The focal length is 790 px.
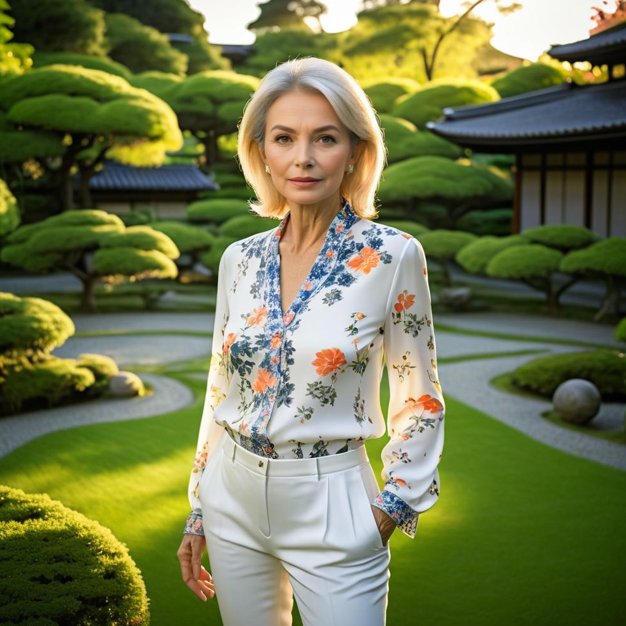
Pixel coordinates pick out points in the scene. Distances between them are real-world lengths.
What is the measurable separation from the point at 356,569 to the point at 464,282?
1338 cm

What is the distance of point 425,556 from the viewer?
364cm

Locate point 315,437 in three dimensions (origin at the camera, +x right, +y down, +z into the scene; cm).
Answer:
(1, 24, 154)

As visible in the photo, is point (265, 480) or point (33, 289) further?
point (33, 289)

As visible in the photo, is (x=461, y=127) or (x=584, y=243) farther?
(x=461, y=127)

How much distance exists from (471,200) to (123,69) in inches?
325

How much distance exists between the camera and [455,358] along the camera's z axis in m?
8.25

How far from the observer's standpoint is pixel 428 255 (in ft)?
41.3

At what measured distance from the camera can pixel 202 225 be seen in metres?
16.3

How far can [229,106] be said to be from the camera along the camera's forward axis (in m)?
16.9

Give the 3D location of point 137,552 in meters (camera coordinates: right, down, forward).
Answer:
(-0.81, 1.11, 3.68)

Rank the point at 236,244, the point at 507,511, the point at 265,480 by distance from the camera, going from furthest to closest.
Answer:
1. the point at 507,511
2. the point at 236,244
3. the point at 265,480

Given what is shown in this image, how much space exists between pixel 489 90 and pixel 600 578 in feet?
49.0

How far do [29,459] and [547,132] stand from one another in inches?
384

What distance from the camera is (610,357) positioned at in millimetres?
6683

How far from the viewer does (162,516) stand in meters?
4.11

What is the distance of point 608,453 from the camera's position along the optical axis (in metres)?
5.24

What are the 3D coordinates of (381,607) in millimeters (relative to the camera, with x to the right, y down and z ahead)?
(131, 566, 1526)

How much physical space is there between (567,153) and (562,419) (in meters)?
8.49

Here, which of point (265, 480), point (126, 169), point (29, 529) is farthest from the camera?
point (126, 169)

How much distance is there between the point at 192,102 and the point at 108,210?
2949 millimetres

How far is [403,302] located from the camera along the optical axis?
1.57 m
